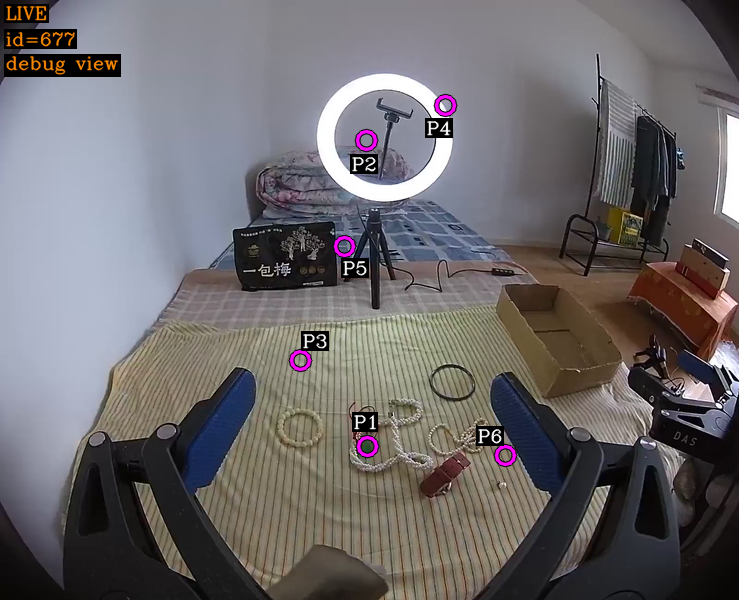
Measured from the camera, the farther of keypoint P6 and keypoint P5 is keypoint P5.
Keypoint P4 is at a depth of 1.494 m.
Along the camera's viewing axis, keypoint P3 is 0.433 m out.
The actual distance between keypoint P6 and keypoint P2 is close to 1.728 m.
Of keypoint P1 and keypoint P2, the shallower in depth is keypoint P1.
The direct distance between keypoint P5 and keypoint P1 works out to 0.713 m.
